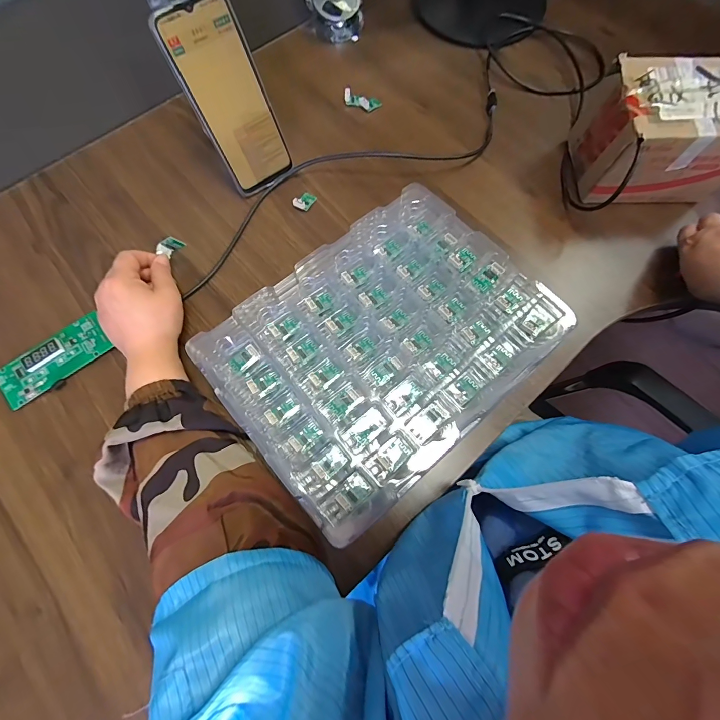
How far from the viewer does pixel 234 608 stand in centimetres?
21.5

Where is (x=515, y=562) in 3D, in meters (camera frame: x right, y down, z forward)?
(0.096, 0.126, 0.219)

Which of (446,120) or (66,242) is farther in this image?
(446,120)

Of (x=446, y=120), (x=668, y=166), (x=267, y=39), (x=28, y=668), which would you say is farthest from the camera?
(x=267, y=39)

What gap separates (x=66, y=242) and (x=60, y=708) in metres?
0.43

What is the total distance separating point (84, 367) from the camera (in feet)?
1.15

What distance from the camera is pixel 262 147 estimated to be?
1.301ft

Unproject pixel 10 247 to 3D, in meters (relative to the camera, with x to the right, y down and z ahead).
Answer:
(-0.393, -0.126, 0.396)

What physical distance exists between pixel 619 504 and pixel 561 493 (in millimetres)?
33

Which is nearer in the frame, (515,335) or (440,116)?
(515,335)

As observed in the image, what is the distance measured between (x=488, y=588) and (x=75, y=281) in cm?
47.6

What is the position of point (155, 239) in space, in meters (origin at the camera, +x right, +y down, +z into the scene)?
(-0.234, -0.139, 0.404)

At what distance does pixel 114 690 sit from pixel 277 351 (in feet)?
0.94

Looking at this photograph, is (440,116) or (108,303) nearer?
(108,303)

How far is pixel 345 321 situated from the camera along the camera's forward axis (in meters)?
0.34

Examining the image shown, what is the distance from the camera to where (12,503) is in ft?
1.03

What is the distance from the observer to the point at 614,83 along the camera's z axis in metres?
0.36

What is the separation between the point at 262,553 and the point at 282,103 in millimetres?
528

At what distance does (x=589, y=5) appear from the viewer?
49.7 centimetres

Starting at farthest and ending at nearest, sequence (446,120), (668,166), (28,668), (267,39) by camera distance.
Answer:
1. (267,39)
2. (446,120)
3. (668,166)
4. (28,668)

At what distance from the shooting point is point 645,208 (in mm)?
420

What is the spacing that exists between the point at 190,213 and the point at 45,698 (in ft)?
1.49

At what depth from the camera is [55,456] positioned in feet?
1.07
